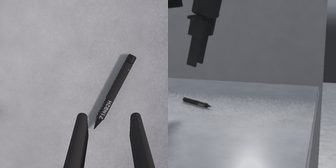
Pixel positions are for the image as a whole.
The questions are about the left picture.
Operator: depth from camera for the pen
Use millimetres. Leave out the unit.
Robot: 215
